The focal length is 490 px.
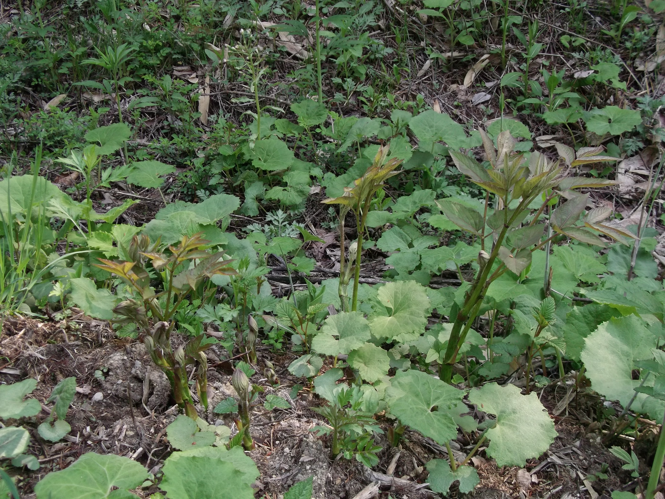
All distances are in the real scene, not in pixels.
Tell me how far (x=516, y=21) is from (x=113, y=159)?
10.8ft

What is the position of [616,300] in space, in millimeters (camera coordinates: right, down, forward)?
(964, 174, 1665)

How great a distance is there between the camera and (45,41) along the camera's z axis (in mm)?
3660

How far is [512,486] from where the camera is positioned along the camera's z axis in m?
1.48

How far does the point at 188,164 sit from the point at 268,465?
6.94ft

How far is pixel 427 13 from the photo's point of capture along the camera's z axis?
3760 millimetres

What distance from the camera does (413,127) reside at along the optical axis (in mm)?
3033

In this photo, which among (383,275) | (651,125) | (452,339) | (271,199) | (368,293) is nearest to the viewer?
(452,339)

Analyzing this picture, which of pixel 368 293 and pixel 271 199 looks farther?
pixel 271 199

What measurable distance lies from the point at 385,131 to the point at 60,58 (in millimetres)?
2627

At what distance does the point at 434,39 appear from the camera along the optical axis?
162 inches

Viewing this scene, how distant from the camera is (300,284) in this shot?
7.84ft

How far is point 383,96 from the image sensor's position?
11.6 feet

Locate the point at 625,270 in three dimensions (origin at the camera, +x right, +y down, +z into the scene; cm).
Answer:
(136, 10, 228)

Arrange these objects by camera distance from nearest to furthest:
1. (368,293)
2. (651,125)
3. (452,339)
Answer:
(452,339)
(368,293)
(651,125)

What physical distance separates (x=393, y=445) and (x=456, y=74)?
3.27m

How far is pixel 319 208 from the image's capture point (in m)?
3.04

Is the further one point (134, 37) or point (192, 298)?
point (134, 37)

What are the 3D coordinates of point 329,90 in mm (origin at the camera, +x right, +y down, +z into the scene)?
(-26, -1215, 3752)

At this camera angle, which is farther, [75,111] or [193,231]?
[75,111]

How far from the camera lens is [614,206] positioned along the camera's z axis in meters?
3.17

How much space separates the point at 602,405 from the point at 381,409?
2.55 feet

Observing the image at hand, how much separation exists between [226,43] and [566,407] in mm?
3573
